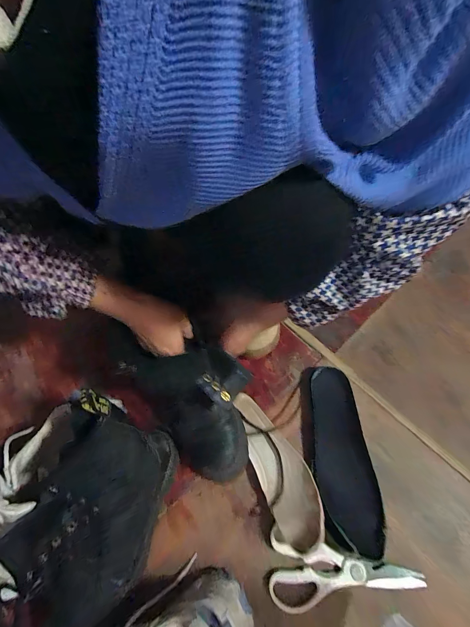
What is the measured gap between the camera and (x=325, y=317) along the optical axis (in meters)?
0.32

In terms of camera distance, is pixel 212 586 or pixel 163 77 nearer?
pixel 163 77

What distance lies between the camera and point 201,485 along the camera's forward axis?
16.69 inches

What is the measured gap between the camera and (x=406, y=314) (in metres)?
0.77

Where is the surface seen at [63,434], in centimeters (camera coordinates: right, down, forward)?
(-27.3, 19.3, 44.7)

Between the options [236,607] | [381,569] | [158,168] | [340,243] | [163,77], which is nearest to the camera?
[163,77]

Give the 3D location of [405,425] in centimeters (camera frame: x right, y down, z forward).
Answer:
(27.6, 18.0, 45.3)

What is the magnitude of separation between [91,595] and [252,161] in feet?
1.57

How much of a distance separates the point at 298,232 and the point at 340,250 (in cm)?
6.0

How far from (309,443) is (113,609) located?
0.33 metres

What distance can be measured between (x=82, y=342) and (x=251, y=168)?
512mm

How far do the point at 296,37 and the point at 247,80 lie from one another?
2.1 centimetres

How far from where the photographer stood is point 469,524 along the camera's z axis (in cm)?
39.0

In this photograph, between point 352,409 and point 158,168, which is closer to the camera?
point 158,168

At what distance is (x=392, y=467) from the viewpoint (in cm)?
42.8

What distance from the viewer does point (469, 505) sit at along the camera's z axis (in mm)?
400

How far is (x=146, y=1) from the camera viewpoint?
97 mm

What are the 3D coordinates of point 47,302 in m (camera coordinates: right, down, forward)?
(-0.185, -0.011, 0.276)

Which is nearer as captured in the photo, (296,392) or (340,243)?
(340,243)

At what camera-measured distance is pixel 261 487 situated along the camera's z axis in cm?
40.6

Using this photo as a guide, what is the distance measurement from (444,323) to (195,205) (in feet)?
2.79

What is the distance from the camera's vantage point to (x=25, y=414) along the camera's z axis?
476 mm

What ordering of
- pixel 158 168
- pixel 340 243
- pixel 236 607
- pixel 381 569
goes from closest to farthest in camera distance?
pixel 158 168 < pixel 340 243 < pixel 236 607 < pixel 381 569
